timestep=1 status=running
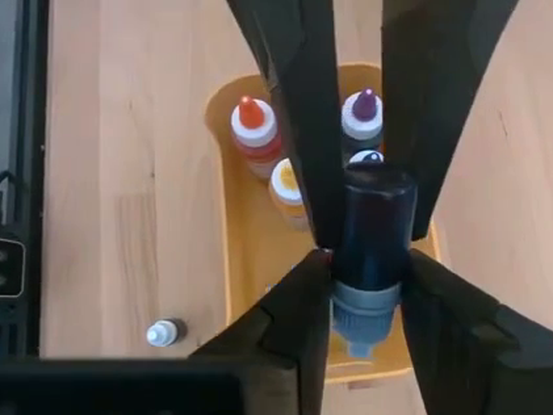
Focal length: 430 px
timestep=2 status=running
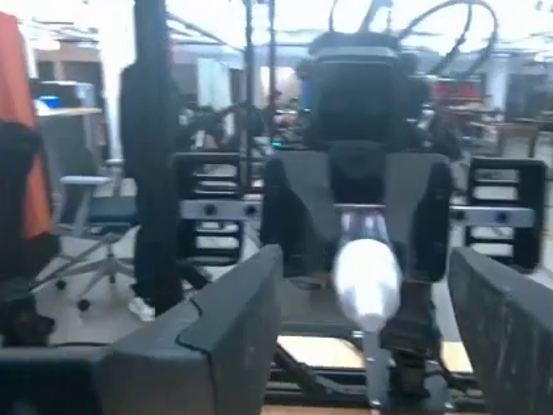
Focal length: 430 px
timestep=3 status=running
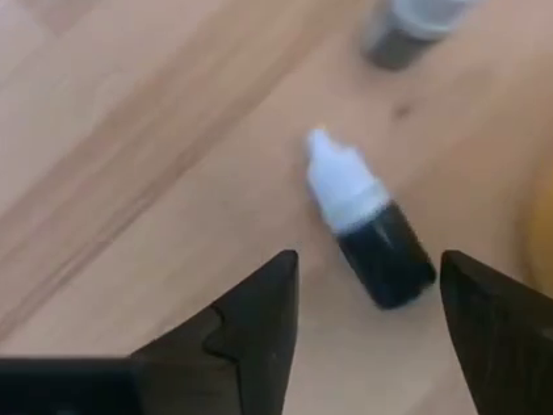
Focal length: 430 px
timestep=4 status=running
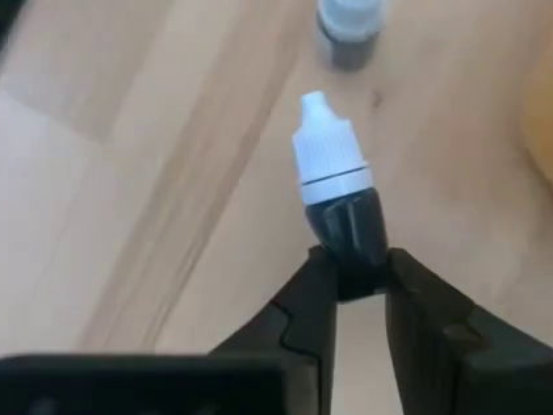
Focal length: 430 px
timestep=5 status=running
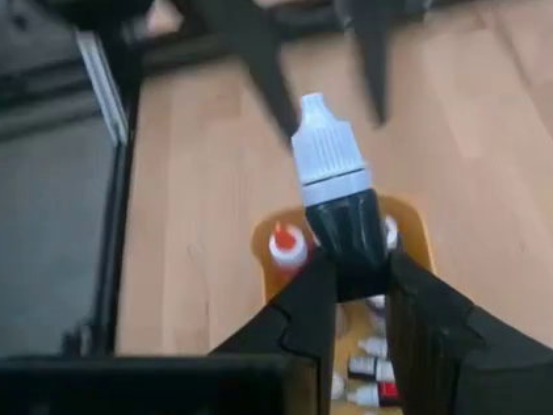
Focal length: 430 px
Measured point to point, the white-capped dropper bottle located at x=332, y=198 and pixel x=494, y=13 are 567 millimetres apart.
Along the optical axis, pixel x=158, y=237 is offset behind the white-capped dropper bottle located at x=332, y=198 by 394 millimetres.
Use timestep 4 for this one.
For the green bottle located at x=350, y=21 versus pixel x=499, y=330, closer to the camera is pixel x=499, y=330.
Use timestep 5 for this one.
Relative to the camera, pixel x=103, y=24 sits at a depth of 183 millimetres.
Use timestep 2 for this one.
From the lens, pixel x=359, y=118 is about 227 millimetres away.
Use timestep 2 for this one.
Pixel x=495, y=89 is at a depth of 4458 millimetres.
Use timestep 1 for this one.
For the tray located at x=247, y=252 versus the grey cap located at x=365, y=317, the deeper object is the tray.
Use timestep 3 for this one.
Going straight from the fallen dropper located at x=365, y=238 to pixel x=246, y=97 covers 50 millimetres.
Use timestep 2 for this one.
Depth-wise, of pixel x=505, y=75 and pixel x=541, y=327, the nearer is pixel x=541, y=327.
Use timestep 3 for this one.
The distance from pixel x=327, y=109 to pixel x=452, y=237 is 53 millimetres.
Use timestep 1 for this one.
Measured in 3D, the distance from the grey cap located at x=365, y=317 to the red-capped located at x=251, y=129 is 188 millimetres.
